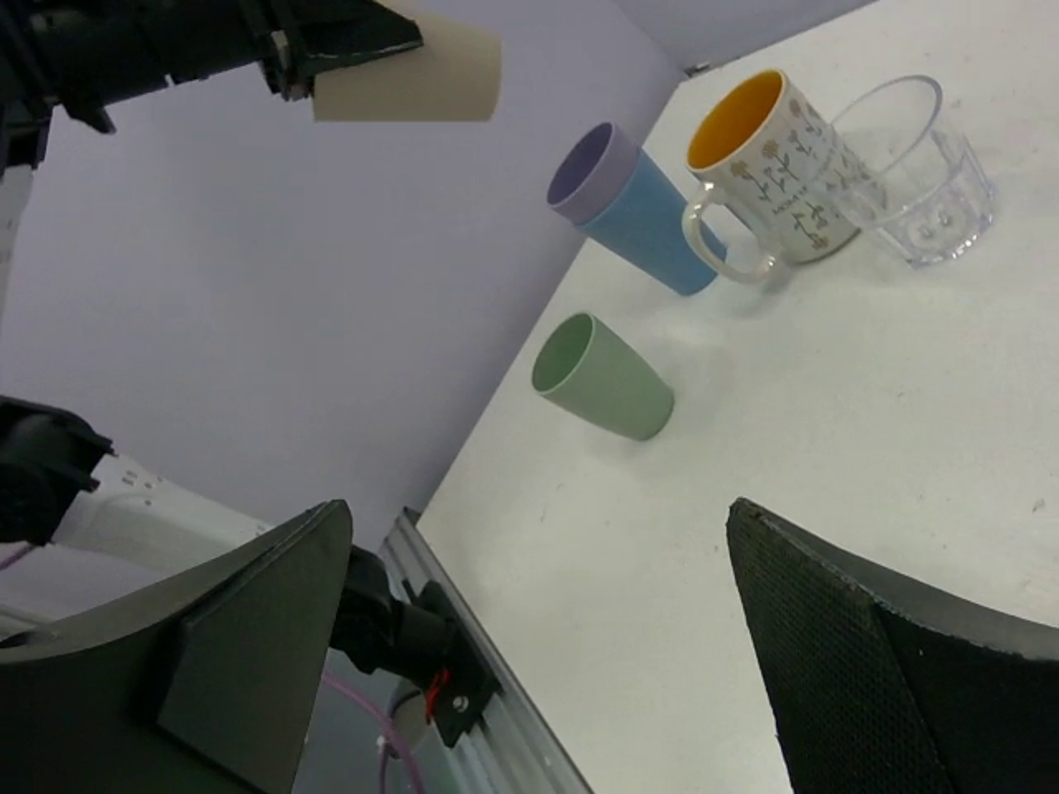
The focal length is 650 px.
Q1. How big is the lavender tumbler at [608, 189] along its longest side (cm)? A rough figure will do.
A1. roughly 17cm

Q2. What gripper opening do I need for the lavender tumbler at [608, 189] (cm)? A rough figure will do.
A2. roughly 7cm

Q3. 4cm of clearance, enough for the green cup at [589, 373]? Write 1 for yes and 0 for no.
A3. 0

Q4. longest dimension the green cup at [589, 373]
(Unit: cm) A rough figure will do.
A4. roughly 12cm

